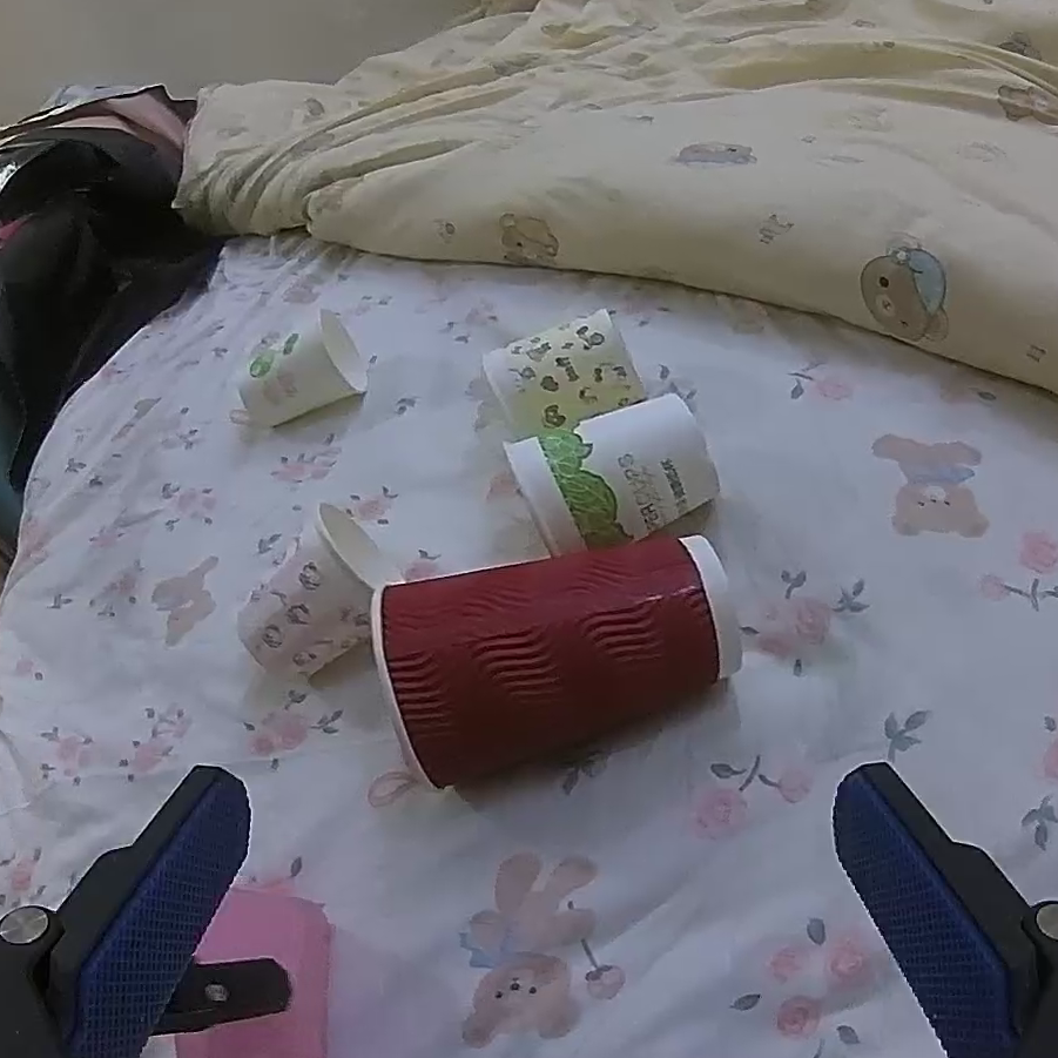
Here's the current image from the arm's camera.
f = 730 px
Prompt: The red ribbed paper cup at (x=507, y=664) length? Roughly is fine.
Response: 13 cm

